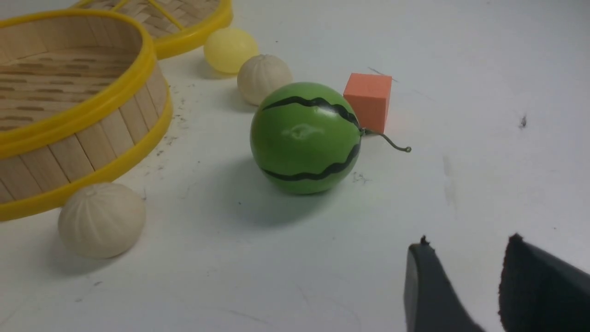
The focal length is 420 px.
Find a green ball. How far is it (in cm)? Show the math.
Location: (306, 133)
Endpoints: (271, 93), (339, 181)
Size in pixels = sqrt((339 - 271)^2 + (181 - 93)^2) = 111 px
Physical size ≈ 7.1 cm
Depth = focal length * physical size / size in pixels = 420 * 7.1 / 111 = 26.9 cm
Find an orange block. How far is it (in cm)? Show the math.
Location: (367, 91)
Endpoints: (362, 126), (369, 74)
Size in pixels = sqrt((369 - 362)^2 + (126 - 74)^2) = 52 px
Physical size ≈ 4.2 cm
Depth = focal length * physical size / size in pixels = 420 * 4.2 / 52 = 33.9 cm
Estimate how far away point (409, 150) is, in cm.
32.2
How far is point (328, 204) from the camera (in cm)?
28.9
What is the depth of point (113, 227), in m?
0.26
